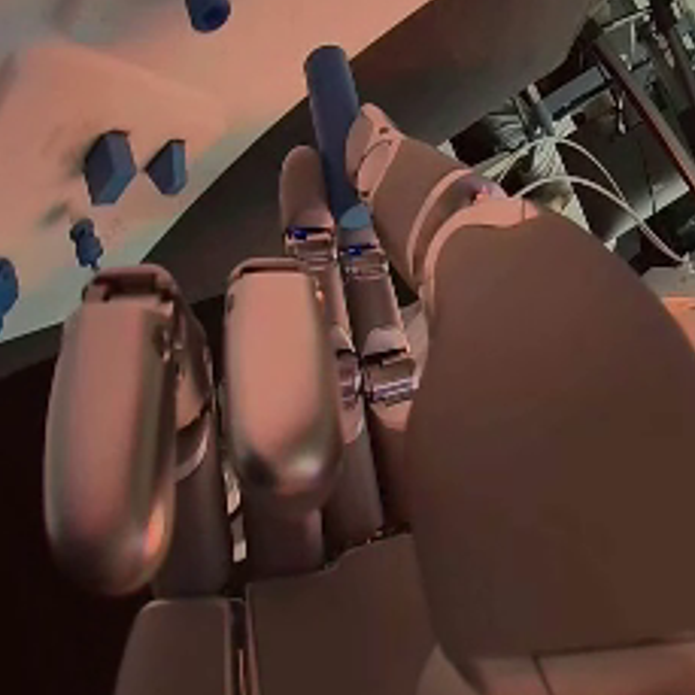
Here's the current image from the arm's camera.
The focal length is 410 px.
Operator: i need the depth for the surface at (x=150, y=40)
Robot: 12.6 cm.
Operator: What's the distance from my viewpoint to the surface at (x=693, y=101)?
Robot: 43.7 cm.
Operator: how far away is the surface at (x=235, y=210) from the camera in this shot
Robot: 36.8 cm.
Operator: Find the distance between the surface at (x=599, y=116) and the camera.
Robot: 121.3 cm.
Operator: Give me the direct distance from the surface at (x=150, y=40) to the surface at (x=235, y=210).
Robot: 24.5 cm.
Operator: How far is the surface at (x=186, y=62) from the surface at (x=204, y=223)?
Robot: 20.8 cm.
